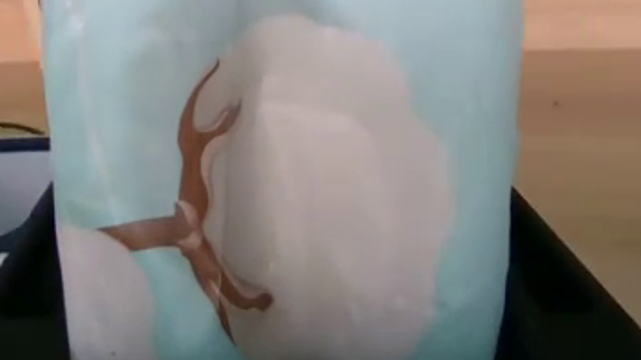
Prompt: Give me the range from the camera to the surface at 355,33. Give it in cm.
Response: approximately 7.4 cm

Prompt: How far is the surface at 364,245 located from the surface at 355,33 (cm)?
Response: approximately 2.7 cm

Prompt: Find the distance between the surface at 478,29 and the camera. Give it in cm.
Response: approximately 7.5 cm

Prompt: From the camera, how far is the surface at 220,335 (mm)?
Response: approximately 78 mm

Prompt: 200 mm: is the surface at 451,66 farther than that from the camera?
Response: no

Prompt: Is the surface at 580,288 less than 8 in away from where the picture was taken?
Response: yes

